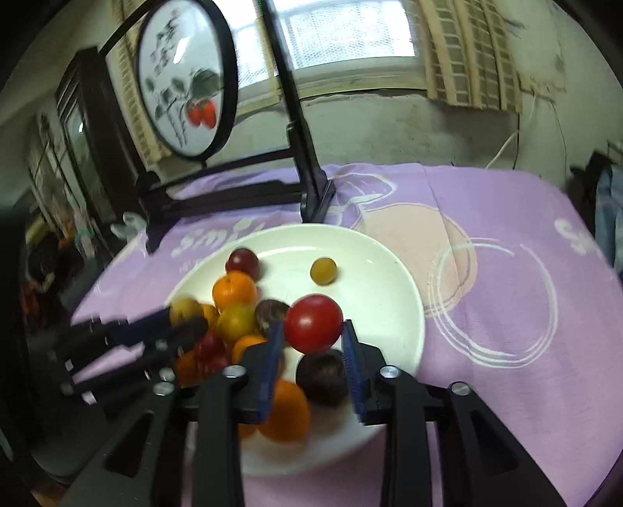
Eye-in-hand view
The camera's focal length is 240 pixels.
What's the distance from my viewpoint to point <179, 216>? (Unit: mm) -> 424
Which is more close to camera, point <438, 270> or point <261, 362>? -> point <261, 362>
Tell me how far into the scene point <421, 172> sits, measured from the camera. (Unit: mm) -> 348
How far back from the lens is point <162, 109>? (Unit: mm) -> 285
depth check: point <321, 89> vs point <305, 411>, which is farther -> point <321, 89>
